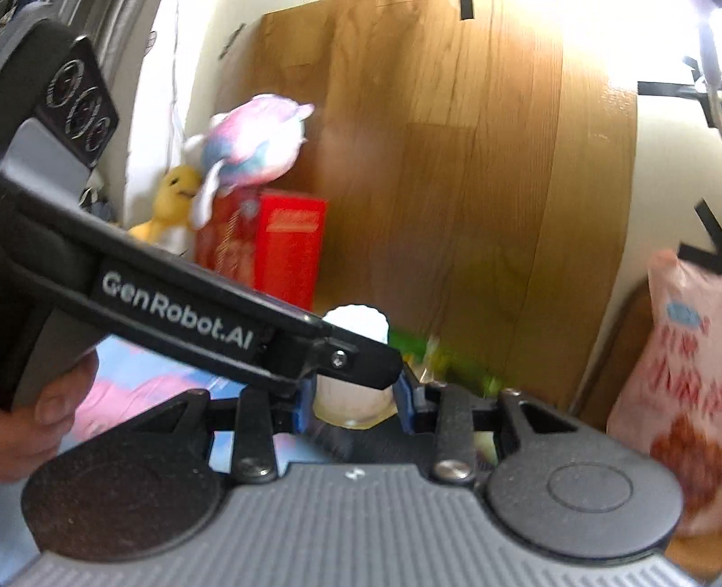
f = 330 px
**How do the point at 398,55 and the point at 465,366 compare, which is closer to the camera?**
point at 465,366

**Of the point at 496,54 and the point at 321,207, which is a longer way from the camera?**
point at 321,207

**Depth order question: does the point at 390,111 come after the point at 514,59 going away from the camera?**
yes

